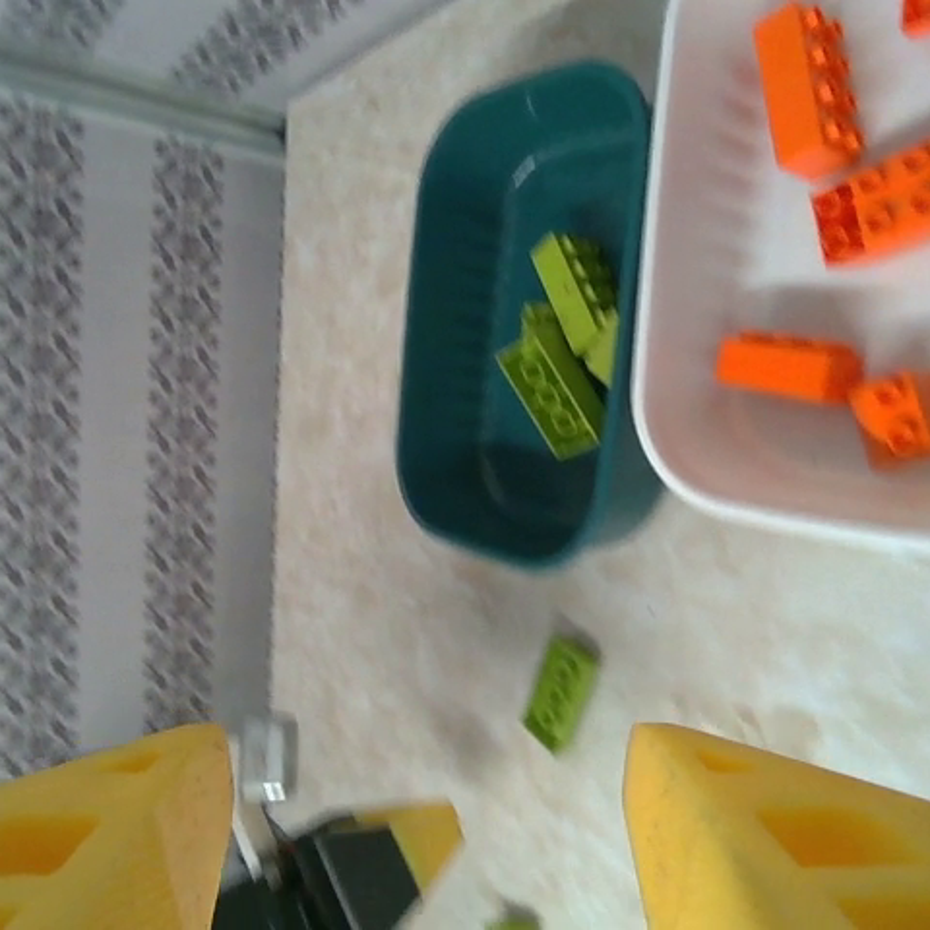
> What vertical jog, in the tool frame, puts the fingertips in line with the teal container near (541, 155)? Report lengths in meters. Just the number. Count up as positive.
0.047
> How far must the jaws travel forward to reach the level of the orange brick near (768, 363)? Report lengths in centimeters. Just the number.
23.2
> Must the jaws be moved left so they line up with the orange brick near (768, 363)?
No
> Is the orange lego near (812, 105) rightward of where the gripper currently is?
Yes
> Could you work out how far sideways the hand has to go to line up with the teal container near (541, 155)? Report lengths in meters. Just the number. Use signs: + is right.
0.070
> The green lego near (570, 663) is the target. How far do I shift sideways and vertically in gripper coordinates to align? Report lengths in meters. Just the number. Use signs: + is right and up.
[0.084, -0.211]
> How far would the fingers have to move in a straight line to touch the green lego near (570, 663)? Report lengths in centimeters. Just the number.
35.4
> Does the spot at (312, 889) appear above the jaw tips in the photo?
No
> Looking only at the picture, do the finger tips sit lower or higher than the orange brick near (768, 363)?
Lower
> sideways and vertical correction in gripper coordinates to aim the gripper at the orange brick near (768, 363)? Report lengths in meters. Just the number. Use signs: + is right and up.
[0.143, -0.023]
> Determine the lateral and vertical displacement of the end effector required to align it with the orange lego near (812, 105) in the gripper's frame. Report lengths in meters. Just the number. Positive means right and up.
[0.153, 0.074]
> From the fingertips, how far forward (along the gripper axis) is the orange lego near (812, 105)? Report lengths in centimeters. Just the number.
26.0
